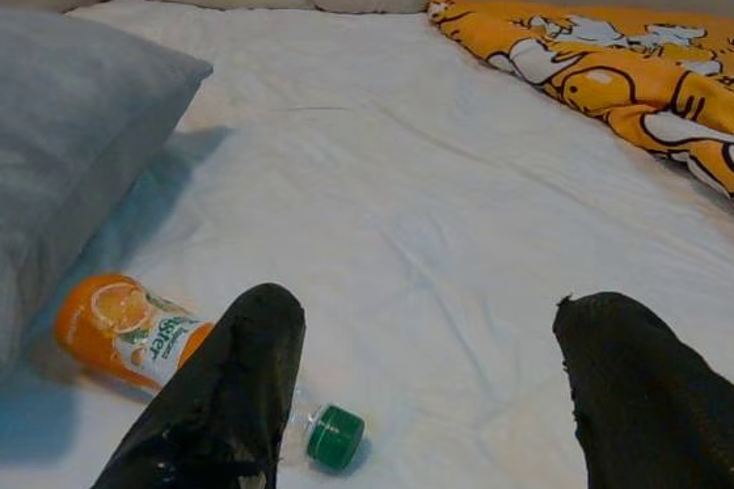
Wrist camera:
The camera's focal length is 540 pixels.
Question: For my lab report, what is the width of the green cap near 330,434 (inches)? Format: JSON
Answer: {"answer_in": 1}

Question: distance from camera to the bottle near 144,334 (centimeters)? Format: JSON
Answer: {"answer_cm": 30}

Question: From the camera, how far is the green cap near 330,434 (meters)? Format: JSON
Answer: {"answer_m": 0.29}

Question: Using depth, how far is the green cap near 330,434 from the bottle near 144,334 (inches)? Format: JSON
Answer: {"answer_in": 5}

